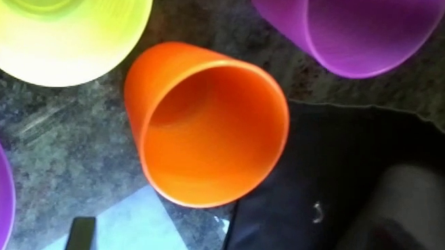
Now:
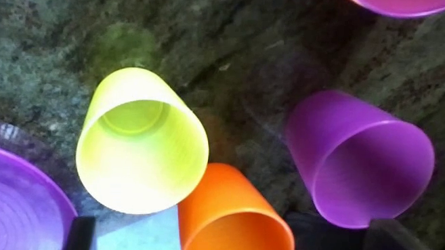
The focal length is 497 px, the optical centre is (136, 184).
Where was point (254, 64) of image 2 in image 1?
out of view
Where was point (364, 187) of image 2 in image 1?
[363, 32]
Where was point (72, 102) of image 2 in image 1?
out of view
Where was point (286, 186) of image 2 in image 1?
hidden
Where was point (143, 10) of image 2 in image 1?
out of view
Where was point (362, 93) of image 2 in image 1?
out of view
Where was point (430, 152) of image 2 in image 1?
out of view
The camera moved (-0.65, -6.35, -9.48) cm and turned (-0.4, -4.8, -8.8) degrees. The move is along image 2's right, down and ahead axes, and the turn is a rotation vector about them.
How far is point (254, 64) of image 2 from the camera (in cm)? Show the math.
Match in image 1: out of view, so can't triangulate
Depth ≈ 35.2 cm
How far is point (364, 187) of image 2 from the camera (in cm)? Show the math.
Match in image 1: (363, 32)
Lens distortion: small
Corrected for the turn = (363, 32) rotated by (0.4, 4.8, 8.8) degrees = (438, 63)
Shift in y = 63 − 187 = -124 px
Pixels from centre = 63 − 184 = -121 px
Depth = (focal length × move down − pixels from centre × move ahead) / shift = (497 × (-6.35) − (-121) × (-9.48)) / (-124) = (-3155.95 − 1147.08) / (-124) = -4303.03 / (-124) = 34.7 cm
